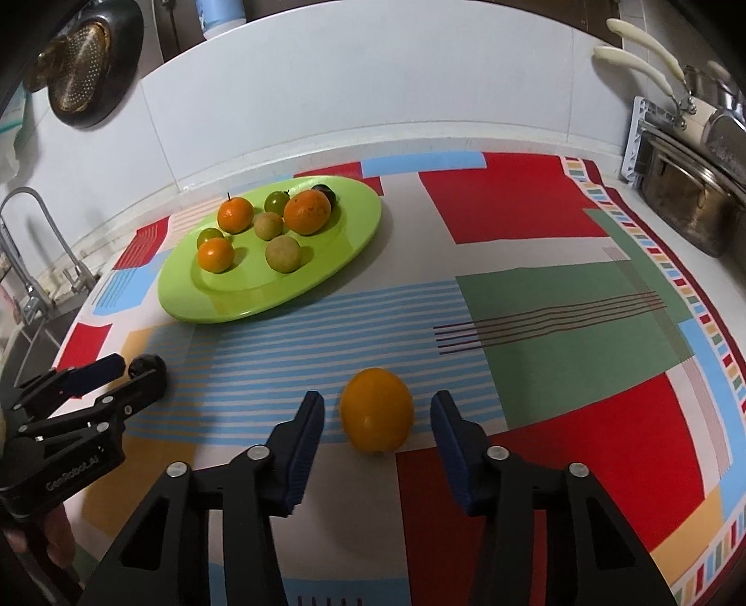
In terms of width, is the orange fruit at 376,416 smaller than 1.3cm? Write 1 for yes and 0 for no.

0

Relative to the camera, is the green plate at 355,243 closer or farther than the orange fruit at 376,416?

Farther.

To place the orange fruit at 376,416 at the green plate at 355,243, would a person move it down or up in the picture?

Up.

